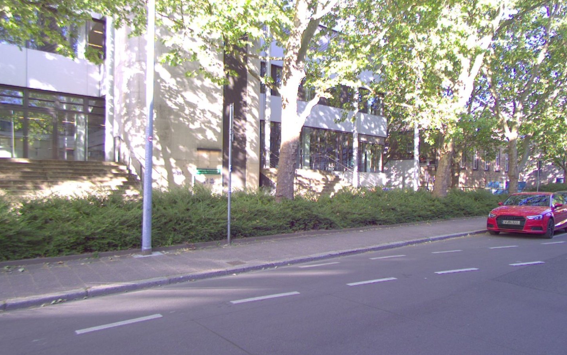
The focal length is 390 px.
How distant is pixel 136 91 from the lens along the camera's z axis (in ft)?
54.4

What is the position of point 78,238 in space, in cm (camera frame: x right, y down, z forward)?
(-385, 110, 739)

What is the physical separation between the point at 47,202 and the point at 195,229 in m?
3.05

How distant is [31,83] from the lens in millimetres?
17776

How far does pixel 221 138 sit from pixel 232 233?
378 inches

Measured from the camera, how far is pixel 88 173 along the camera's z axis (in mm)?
14632

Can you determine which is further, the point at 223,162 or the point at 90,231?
the point at 223,162

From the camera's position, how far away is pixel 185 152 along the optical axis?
17.4m

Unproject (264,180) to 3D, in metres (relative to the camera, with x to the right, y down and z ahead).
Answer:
(-1.00, 0.17, 21.09)

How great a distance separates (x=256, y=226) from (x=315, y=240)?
1541 mm

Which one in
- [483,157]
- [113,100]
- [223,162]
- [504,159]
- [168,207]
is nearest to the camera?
[168,207]

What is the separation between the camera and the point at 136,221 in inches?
335

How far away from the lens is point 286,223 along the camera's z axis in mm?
10598

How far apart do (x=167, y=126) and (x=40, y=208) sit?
9.19 meters

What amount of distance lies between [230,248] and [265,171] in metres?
12.4

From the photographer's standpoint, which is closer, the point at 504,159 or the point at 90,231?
the point at 90,231

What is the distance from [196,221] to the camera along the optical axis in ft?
30.3

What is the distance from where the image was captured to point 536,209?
12108mm

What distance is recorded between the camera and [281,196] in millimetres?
11491

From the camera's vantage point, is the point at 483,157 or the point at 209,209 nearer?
the point at 209,209

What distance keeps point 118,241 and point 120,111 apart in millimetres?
10486

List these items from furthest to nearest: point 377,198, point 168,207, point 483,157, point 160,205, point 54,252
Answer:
point 483,157 > point 377,198 > point 160,205 > point 168,207 > point 54,252

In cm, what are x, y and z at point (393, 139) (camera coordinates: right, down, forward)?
(1252, -417, 4464)
